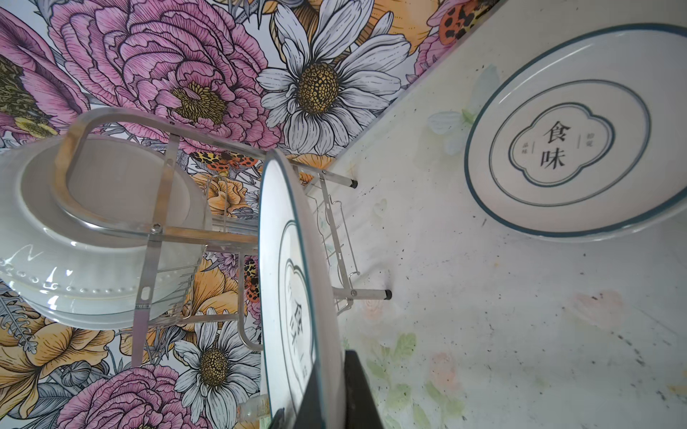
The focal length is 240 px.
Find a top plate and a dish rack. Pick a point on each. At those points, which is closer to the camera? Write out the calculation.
Top plate: pixel (576, 151), depth ≈ 23.1 cm
Dish rack: pixel (232, 237), depth ≈ 29.0 cm
Depths: 23.1 < 29.0
Closer: top plate
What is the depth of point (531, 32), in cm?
29.4
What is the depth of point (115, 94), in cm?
43.1
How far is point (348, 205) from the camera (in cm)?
52.9
